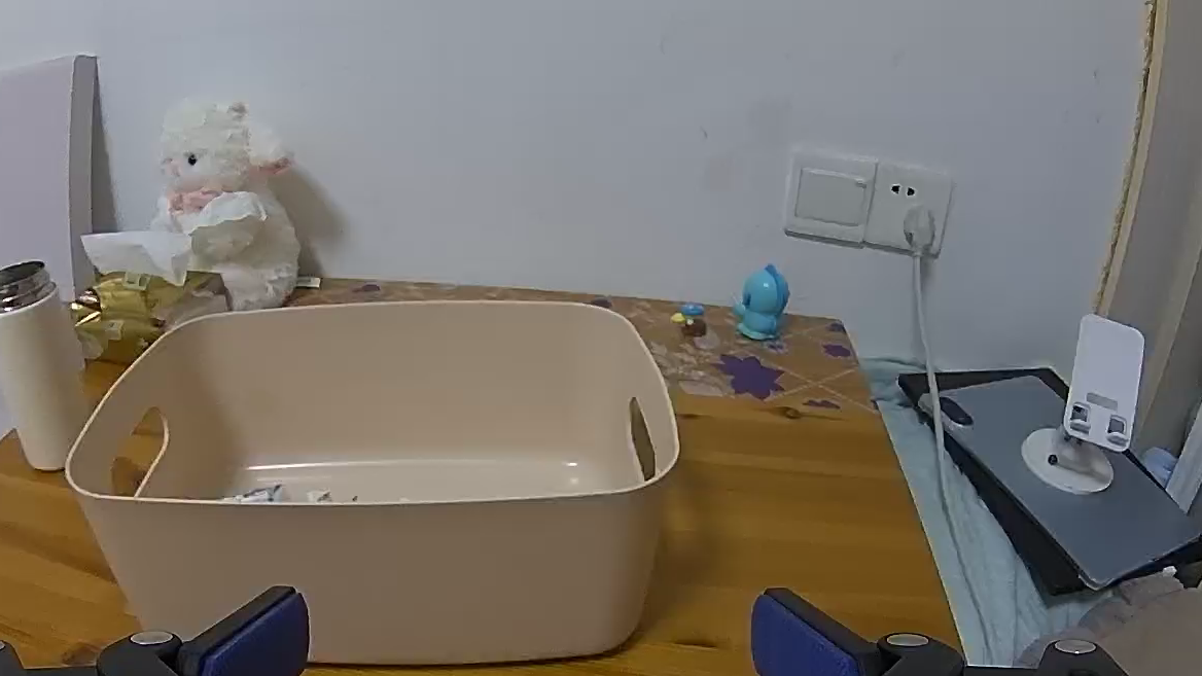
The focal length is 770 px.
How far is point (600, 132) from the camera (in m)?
0.719
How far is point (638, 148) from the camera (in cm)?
72.2
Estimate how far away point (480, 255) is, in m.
0.805
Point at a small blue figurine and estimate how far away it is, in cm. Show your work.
Position in the image: (763, 306)
Endpoints: (750, 340), (774, 265)
Apparent size = √((774 - 750)² + (340 - 265)²) = 79 px
Real size ≈ 7.6 cm
Depth = focal length · real size / apparent size = 770 · 7.6 / 79 = 74.1 cm
